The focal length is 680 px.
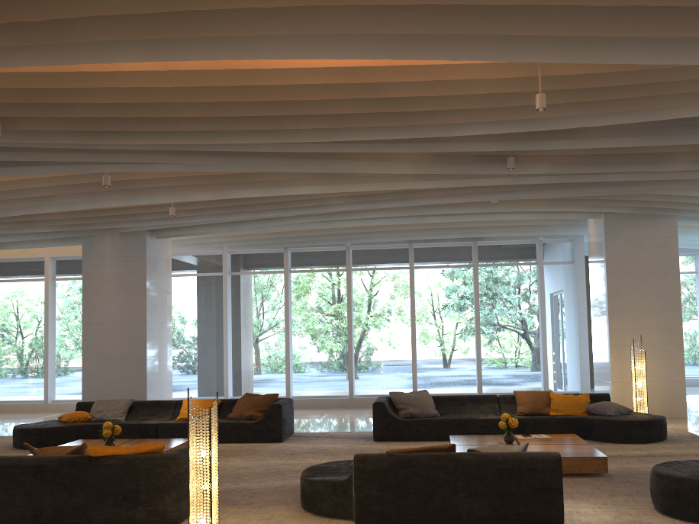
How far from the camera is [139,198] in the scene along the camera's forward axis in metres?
9.85

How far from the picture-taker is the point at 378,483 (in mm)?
5356

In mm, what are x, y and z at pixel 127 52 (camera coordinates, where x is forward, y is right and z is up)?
(4846, -1549, 1460)

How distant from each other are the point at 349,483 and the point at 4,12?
168 inches

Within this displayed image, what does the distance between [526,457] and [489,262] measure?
31.6 ft

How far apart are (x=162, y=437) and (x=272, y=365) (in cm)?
509

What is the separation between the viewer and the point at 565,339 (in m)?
14.3

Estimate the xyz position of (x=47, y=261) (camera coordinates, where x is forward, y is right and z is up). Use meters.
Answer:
(15.60, -6.84, 0.01)

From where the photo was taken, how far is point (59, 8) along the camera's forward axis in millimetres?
4547

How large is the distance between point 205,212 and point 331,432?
4.11 meters

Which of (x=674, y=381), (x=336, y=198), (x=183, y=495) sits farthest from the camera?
(x=674, y=381)

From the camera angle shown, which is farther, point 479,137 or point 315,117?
point 479,137

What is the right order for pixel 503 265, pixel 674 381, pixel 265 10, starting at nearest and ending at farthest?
pixel 265 10 < pixel 674 381 < pixel 503 265

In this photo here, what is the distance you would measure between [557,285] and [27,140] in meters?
10.9

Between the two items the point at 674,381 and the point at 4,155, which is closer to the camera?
the point at 4,155

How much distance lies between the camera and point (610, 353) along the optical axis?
1160 cm

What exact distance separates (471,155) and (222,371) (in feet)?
29.5

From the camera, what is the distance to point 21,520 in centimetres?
570

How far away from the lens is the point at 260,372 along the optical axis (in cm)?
1498

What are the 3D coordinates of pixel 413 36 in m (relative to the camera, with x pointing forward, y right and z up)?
(4.87, 0.45, 1.59)

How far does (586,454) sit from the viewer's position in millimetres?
7032

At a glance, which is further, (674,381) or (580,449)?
(674,381)

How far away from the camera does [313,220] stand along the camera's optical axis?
11572 millimetres
